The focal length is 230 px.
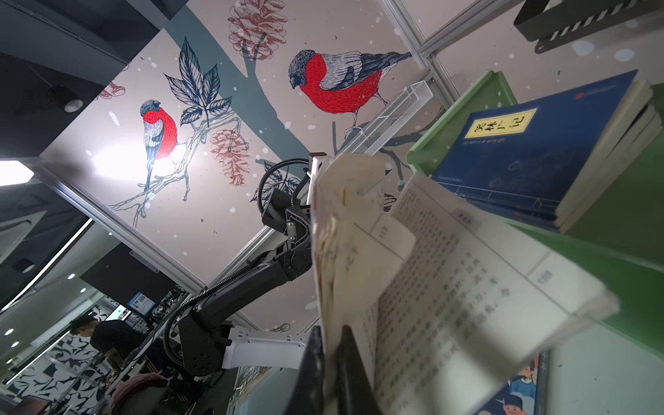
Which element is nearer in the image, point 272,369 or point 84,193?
point 84,193

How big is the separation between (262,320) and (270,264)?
1.642ft

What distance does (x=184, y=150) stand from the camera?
2.300 ft

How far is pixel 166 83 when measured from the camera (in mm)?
658

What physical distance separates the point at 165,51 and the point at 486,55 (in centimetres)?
86.9

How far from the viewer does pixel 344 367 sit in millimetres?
72

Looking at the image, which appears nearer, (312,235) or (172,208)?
(312,235)

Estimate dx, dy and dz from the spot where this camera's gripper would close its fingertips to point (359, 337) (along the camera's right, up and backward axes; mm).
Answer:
(13, 0, 0)

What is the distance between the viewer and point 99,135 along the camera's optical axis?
2.138 ft

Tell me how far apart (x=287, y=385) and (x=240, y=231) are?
48.3 cm

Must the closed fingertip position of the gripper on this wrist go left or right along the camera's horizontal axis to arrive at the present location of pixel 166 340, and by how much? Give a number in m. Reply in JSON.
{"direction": "left", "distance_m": 0.311}

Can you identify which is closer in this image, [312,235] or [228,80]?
[312,235]

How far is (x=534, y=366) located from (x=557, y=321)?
419 millimetres

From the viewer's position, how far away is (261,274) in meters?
0.461

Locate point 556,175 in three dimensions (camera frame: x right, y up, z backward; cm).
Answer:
(20.8, 2.4, -21.4)

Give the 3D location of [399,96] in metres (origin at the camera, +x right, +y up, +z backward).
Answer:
(0.218, 0.317, -0.738)

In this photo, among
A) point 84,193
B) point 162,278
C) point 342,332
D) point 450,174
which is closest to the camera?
point 342,332

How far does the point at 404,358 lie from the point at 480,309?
0.038 m

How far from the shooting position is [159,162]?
0.695 metres

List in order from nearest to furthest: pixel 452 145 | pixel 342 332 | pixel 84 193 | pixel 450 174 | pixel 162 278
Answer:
pixel 342 332 < pixel 450 174 < pixel 452 145 < pixel 84 193 < pixel 162 278

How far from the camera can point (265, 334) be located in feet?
1.685

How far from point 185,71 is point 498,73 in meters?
0.754

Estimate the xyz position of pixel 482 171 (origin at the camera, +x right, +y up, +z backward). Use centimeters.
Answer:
(19.2, 3.9, -29.5)

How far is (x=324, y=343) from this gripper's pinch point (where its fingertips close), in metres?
0.017

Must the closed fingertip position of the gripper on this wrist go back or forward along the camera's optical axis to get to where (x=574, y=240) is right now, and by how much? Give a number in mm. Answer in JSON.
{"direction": "forward", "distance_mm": 110}

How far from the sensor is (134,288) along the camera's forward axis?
31.22 inches

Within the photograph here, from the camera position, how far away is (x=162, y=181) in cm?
70.6
